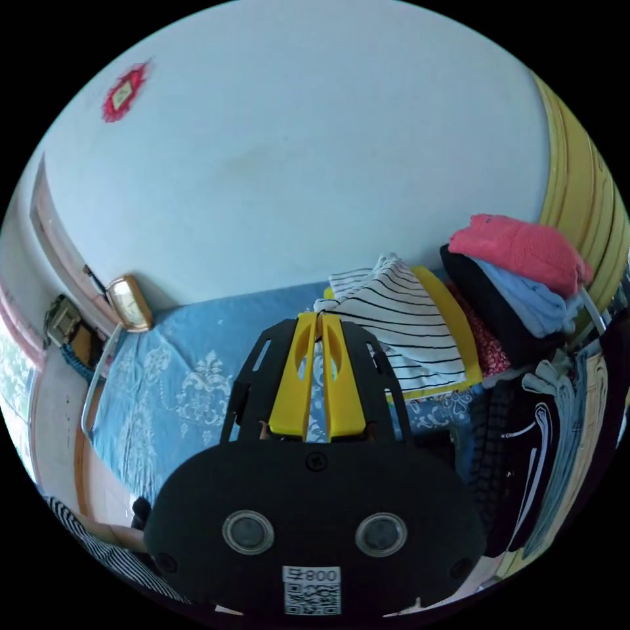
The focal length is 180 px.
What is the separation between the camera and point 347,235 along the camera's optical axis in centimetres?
60.4

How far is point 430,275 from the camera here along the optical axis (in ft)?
1.614

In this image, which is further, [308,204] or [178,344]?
[178,344]

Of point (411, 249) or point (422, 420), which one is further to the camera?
point (411, 249)

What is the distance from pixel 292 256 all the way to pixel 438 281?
0.522 m

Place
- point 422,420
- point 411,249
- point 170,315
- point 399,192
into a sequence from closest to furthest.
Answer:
point 422,420
point 399,192
point 411,249
point 170,315

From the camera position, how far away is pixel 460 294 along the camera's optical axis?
0.465m

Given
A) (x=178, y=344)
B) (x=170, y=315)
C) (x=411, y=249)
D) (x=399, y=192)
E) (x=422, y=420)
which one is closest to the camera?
(x=422, y=420)

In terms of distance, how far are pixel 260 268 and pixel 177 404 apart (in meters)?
0.650

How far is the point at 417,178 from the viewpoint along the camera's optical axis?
1.356 ft

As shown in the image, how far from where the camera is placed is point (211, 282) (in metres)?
0.800

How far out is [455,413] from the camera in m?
0.359

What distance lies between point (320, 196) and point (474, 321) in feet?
1.942

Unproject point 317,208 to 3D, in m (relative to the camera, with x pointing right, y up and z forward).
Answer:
(0.009, 0.365, 0.534)

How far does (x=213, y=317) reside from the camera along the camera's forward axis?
0.795m

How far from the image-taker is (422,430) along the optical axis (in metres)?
0.365

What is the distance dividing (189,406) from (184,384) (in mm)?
106

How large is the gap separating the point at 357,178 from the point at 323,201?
0.426 feet

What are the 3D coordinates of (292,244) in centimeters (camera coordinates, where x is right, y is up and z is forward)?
(-8.2, 28.2, 64.4)

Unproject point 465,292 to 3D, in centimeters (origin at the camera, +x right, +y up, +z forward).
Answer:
(43.8, 8.3, 42.6)

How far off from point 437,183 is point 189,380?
113.5 cm

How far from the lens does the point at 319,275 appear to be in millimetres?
755

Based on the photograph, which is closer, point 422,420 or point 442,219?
point 422,420
